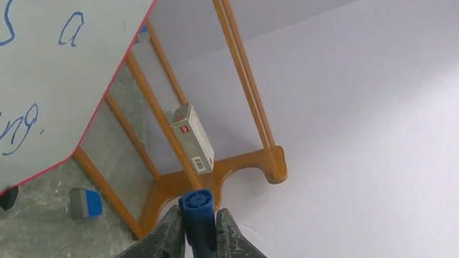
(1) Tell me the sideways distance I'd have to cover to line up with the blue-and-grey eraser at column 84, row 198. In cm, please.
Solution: left 19.7
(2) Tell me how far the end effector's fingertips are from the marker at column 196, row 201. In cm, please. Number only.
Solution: 1.8
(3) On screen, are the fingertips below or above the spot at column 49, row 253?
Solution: above
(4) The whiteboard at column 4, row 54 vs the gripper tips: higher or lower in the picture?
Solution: higher
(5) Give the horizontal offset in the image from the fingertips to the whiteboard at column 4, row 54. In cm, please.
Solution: left 14.8
